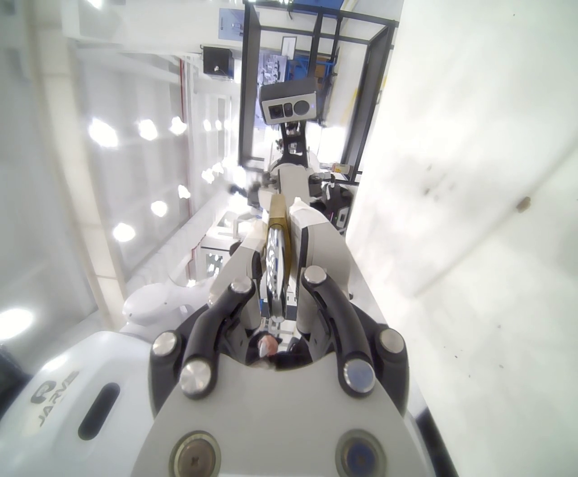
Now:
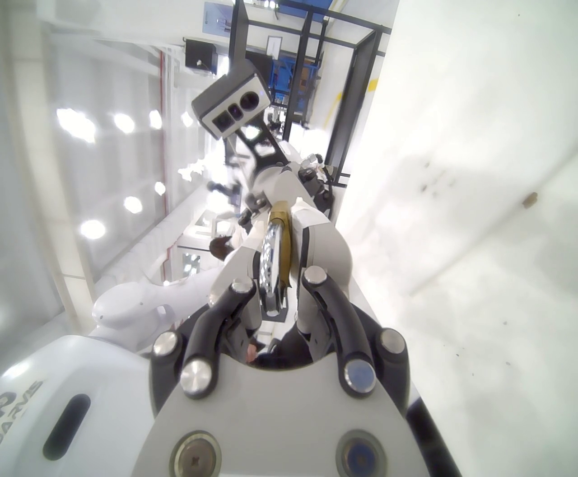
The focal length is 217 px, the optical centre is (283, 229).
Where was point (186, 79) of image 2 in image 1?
[205, 85]
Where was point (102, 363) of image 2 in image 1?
[130, 355]
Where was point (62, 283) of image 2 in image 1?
[96, 284]
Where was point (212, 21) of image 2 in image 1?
[228, 26]
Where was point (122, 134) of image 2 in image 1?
[146, 142]
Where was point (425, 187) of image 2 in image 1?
[428, 190]
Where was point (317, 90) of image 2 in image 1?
[333, 86]
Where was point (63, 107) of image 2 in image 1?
[92, 119]
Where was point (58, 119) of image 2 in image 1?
[88, 130]
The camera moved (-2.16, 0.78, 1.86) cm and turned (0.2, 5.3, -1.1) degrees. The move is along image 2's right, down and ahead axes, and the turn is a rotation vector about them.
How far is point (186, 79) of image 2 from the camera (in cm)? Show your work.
In image 1: (205, 85)
Lens distortion: small
Without the rotation = (205, 85) rotated by (-0.2, -5.3, 1.1) degrees = (185, 79)
Shift in x = 185 - 186 = -1 px, too small to triangulate
Depth by eye ≈ 478.0 cm
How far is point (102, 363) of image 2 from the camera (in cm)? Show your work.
In image 1: (130, 355)
Lens distortion: too large to triangulate
Depth by eye ≈ 27.5 cm
